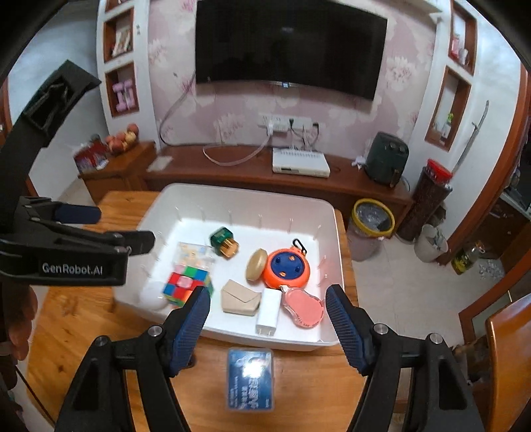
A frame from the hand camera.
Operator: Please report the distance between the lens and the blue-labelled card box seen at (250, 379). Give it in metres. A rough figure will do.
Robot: 0.20 metres.
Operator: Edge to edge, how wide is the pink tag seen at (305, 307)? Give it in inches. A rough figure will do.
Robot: 2 inches.
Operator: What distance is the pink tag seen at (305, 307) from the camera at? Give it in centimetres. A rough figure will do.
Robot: 27 centimetres.
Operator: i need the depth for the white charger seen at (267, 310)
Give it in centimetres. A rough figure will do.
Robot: 25 centimetres.
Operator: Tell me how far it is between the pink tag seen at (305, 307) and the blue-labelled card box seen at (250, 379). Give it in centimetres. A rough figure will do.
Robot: 13 centimetres.
